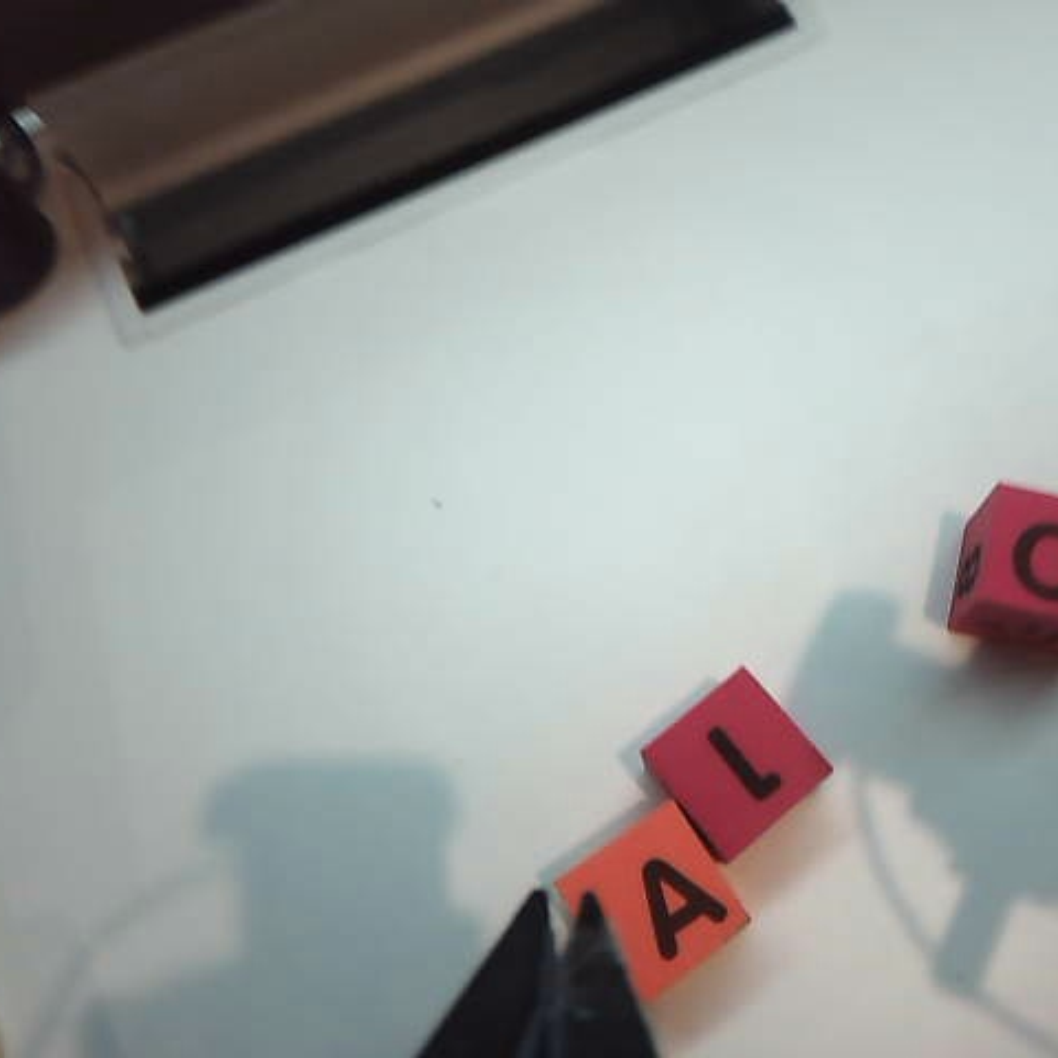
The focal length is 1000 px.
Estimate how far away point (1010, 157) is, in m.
0.51
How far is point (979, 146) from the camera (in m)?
0.52
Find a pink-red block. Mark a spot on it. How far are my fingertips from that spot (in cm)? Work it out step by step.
Where the fingertips would meet: pixel (560, 932), depth: about 9.5 cm
Pink-red block: pixel (1039, 585), depth: about 38.0 cm
Forward = object depth - fingertip depth = 38.0 - 9.5 = 28.5 cm
Right of the fingertips: about 15.4 cm
Down from the fingertips: about -1.8 cm
Distance = sqrt(forward^2 + right^2 + down^2) = sqrt(28.5^2 + 15.4^2 + (-1.8)^2) = 32.4 cm
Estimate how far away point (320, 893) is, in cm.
40.5
